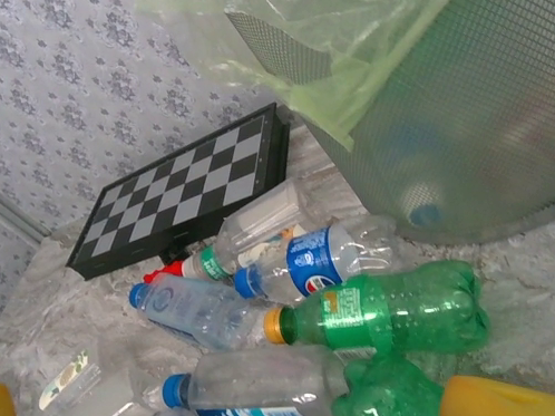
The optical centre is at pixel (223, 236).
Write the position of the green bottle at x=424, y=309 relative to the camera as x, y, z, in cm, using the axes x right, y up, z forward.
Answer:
(12.8, -4.6, 27.7)
